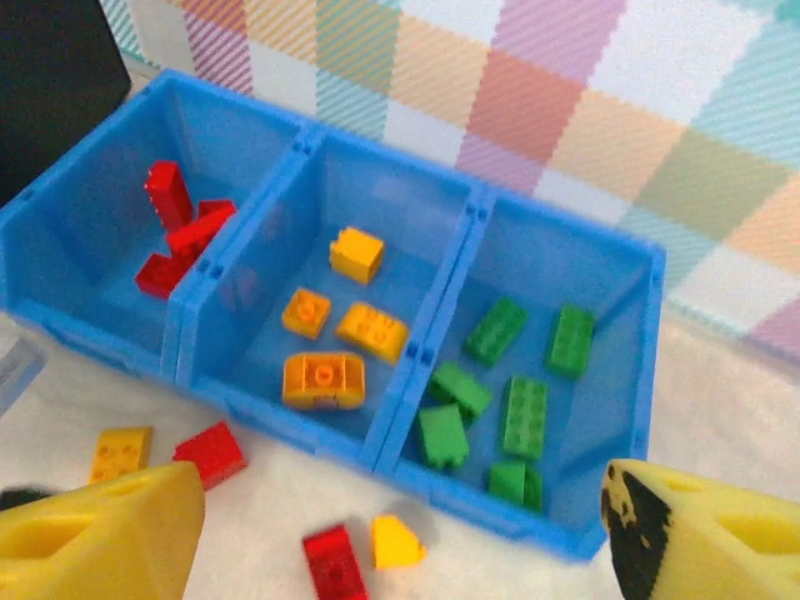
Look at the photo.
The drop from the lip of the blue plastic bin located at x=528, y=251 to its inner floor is 4.3 inches.
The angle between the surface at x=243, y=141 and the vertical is 3°.
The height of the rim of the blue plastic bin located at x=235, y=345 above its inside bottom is 4.3 inches.
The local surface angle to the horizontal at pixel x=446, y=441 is 1°.
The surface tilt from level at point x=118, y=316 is 0°.
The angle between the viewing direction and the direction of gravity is 32°.
